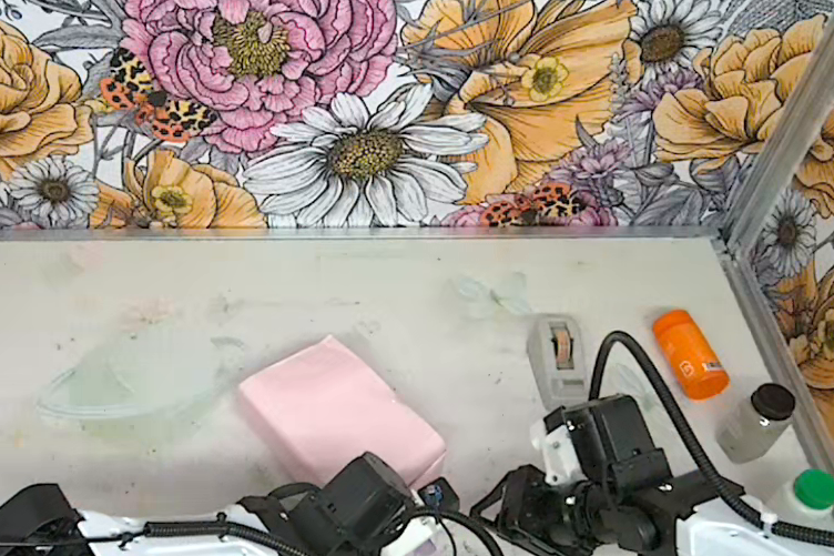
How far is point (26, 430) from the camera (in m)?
1.034
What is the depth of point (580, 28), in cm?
103.9
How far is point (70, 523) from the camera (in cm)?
51.1
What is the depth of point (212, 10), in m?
1.020
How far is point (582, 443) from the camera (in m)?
0.737
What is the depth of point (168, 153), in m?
1.183
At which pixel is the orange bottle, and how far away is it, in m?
(700, 373), 1.032 m
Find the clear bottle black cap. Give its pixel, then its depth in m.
(772, 401), 0.923 m
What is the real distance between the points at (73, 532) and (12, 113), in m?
0.782
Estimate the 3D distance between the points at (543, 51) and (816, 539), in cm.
70.5
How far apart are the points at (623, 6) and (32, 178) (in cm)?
82.4
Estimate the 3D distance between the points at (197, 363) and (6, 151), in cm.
41.4
